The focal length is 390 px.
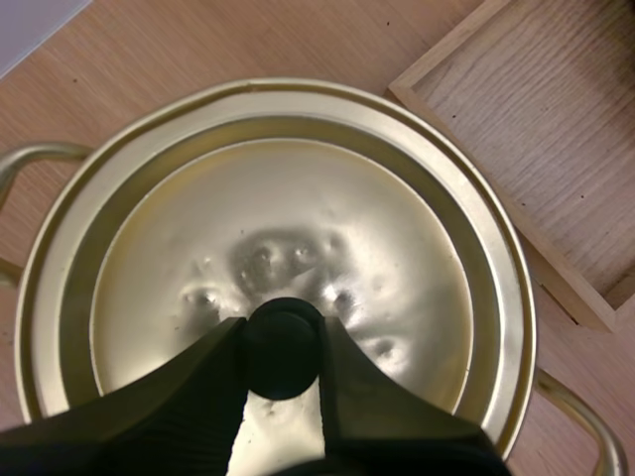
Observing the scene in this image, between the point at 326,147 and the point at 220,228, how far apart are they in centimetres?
4.8

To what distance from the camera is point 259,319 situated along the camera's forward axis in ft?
0.389

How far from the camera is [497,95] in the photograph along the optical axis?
200 millimetres

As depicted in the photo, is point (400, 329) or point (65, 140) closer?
point (400, 329)

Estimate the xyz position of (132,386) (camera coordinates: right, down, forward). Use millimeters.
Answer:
(-40, 31, 80)

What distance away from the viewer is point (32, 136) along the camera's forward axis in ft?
0.662

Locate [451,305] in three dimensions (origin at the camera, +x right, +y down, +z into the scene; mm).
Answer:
(47, 25, 141)

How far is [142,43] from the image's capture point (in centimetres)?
20.5

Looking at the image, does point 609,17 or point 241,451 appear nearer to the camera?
point 241,451

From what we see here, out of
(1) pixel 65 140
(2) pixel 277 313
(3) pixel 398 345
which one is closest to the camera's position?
(2) pixel 277 313

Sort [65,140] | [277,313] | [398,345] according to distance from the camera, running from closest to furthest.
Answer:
[277,313]
[398,345]
[65,140]

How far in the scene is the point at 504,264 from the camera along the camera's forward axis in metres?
0.133

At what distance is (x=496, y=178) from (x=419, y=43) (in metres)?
0.085

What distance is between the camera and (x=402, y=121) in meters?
0.131

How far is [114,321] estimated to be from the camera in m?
0.137

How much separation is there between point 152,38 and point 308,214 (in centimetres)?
14.7

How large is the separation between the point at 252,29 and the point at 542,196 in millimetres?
177

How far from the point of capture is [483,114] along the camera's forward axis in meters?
0.199

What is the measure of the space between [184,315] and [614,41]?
25.1 centimetres

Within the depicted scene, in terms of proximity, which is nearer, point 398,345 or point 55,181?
point 398,345

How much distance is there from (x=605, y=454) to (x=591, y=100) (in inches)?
6.76

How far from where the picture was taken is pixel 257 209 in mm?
139

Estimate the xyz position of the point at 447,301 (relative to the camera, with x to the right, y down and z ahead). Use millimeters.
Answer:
(45, 24, 141)
